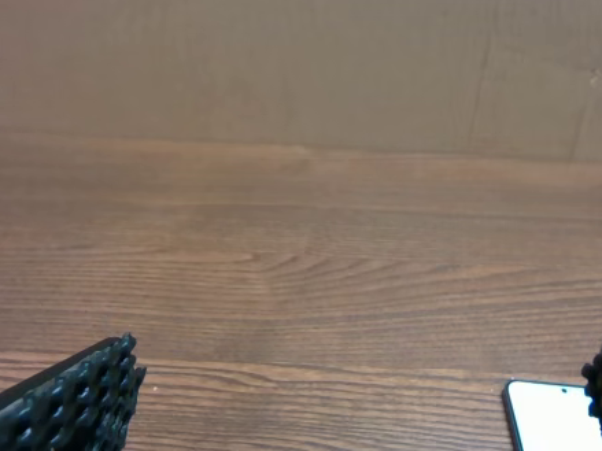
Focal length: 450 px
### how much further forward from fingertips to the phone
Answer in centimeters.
Approx. 11.2 cm.

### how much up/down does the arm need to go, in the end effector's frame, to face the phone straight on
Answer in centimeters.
Target offset 16.6 cm down.

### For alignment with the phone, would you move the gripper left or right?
Looks like right.

